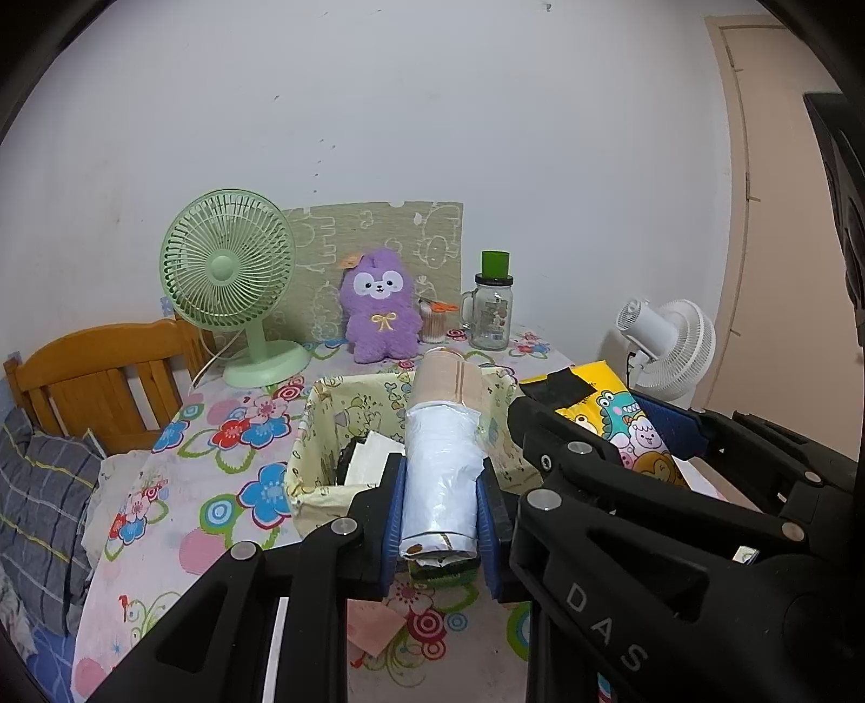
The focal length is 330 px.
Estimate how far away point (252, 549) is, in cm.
6.3
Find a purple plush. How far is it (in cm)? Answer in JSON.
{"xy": [377, 298], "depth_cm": 56.7}
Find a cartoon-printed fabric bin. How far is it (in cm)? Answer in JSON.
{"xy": [344, 409], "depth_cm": 33.0}
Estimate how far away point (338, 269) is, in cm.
63.0
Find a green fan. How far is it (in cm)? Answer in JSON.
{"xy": [226, 257], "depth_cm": 36.3}
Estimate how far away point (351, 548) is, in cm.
7.0
